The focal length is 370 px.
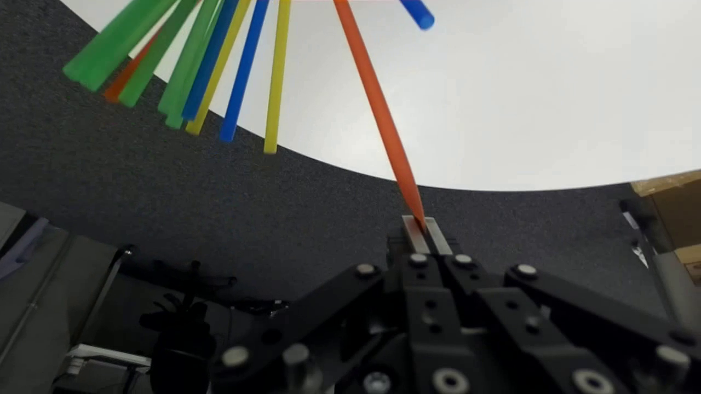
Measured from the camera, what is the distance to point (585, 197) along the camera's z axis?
1705 millimetres

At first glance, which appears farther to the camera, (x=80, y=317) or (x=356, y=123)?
(x=80, y=317)

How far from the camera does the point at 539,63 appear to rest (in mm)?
427

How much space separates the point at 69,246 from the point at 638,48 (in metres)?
3.341

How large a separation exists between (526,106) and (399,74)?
0.553ft

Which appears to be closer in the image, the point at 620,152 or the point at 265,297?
the point at 620,152

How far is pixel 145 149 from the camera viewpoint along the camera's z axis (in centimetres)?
183.5

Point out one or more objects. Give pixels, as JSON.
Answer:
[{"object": "orange straw", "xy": [380, 111]}]

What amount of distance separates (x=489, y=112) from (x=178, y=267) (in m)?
3.076

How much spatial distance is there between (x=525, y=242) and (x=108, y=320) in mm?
3106

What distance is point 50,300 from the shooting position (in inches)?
102.73

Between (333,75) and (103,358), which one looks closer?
(333,75)

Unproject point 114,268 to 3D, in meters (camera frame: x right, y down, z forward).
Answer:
(-1.766, 0.557, 2.878)

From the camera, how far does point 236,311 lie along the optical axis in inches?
149.39

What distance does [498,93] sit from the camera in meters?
0.465

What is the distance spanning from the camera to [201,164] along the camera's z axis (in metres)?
1.883

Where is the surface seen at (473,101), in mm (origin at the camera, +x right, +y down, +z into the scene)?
(165, -122, 480)

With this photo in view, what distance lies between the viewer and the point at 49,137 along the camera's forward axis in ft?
6.015
